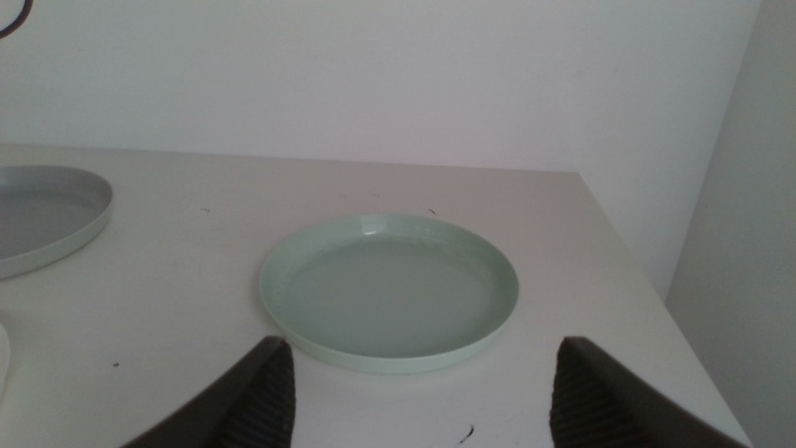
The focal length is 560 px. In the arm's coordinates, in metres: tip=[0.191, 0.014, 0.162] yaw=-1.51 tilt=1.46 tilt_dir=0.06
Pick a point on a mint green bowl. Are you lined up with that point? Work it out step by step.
Mint green bowl: at (388, 286)
Where the gripper would land if lowered vertically: below the image
Offset right in the image ≈ -0.008 m
Offset up in the image ≈ 0.269 m
Image right, in the arm's axes = (cos(yaw), sin(yaw)) = (cos(-1.51), sin(-1.51)) = (0.061, -0.998)
Image up, in the arm's axes = (-sin(yaw), cos(yaw)) = (0.998, 0.061)
Move = offset right · image right + offset up · image up = -0.008 · (0.061, -0.998) + 0.269 · (0.998, 0.061) = (0.268, 0.024) m
New position = tip + move = (0.191, 0.014) + (0.268, 0.024) = (0.459, 0.038) m
Length of the move = √(0.268² + 0.024²) = 0.269 m
Lined up (within 0.02 m)? 0.269 ≥ 0.02, so no
